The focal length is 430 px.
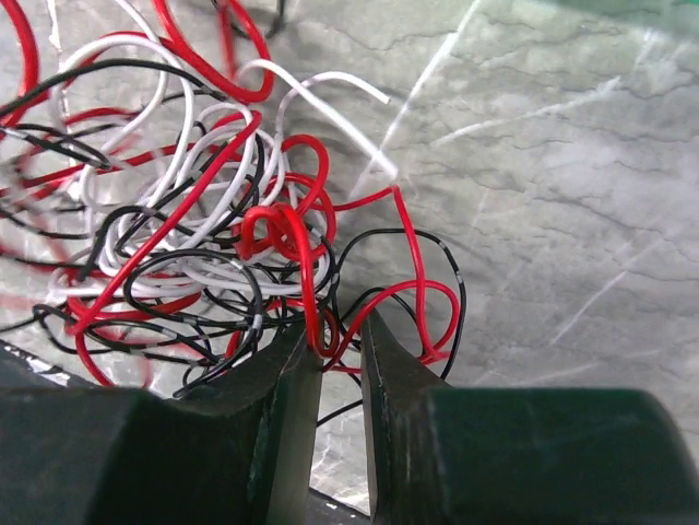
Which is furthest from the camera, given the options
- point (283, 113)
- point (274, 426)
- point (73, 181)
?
point (73, 181)

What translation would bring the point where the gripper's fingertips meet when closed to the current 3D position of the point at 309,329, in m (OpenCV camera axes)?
(-0.008, 0.000, -0.035)

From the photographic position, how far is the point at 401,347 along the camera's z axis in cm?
10.3

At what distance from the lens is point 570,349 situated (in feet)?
0.43

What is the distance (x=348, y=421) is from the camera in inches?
6.95

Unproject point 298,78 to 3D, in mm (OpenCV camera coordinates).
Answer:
(-18, -54, 126)

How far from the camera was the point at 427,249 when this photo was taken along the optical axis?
13.4cm

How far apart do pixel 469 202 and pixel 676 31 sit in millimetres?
59

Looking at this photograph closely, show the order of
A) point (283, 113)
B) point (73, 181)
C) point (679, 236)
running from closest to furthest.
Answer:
point (679, 236) < point (283, 113) < point (73, 181)

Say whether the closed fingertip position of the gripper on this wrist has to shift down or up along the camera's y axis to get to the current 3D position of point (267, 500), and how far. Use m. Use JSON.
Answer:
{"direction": "down", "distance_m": 0.019}

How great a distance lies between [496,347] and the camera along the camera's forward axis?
140 millimetres

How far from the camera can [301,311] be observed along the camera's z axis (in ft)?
0.45

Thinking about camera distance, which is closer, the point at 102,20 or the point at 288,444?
the point at 288,444

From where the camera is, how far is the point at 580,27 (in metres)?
0.10

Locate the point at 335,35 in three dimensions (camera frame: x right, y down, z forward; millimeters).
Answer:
(-6, -62, 118)

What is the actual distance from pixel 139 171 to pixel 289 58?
7.4cm

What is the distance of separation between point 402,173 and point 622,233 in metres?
0.06

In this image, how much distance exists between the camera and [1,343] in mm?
246

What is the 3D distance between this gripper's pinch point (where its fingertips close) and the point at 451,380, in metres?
0.04

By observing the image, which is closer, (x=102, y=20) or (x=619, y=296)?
(x=619, y=296)

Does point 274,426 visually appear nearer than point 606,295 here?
Yes

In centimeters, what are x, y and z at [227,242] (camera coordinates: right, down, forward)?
(-4.0, -0.5, 13.0)

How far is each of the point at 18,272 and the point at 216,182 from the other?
0.482 ft

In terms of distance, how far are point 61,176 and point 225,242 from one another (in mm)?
91

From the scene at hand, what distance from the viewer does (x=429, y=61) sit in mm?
113

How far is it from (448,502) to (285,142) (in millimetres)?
116

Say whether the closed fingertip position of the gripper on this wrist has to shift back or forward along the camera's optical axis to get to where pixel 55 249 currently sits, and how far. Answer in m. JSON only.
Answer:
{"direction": "forward", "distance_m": 0.047}
